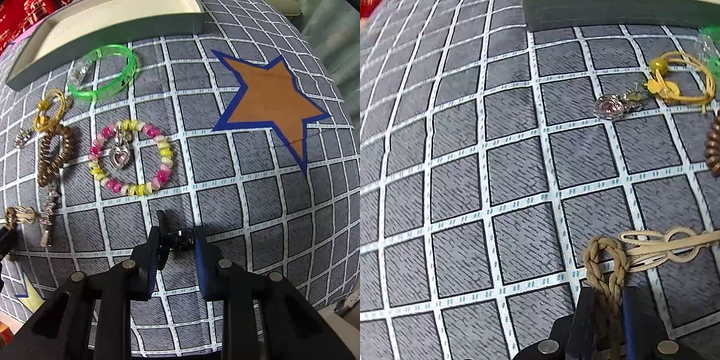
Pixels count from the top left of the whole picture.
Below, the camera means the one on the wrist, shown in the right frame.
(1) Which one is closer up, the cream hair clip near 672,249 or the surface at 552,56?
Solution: cream hair clip near 672,249
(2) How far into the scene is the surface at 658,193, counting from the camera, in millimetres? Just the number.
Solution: 135
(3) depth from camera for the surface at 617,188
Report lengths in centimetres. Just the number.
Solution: 13.9
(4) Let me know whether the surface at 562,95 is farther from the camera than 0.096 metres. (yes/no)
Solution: Yes
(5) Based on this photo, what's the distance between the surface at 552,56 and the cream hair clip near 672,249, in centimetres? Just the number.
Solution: 15.7
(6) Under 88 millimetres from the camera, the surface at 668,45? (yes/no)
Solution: No
